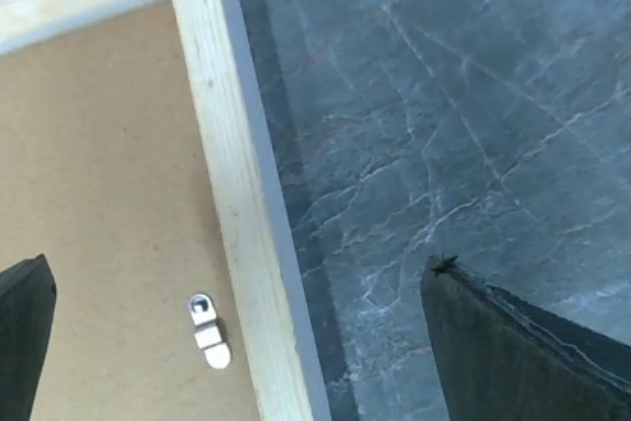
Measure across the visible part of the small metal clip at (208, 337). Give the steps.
Actual size: about 2.4 cm
Edge pixels: (194, 295), (220, 369)
Apparent size = sqrt((220 - 194)^2 + (369 - 295)^2) = 78 px
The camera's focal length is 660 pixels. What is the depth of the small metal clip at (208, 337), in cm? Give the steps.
Distance = focal length * actual size / apparent size = 660 * 2.4 / 78 = 20.3 cm
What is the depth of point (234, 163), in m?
0.194
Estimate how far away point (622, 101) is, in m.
0.175
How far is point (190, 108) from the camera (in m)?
0.207
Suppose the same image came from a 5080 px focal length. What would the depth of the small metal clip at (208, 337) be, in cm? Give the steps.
Distance = focal length * actual size / apparent size = 5080 * 2.4 / 78 = 156.3 cm
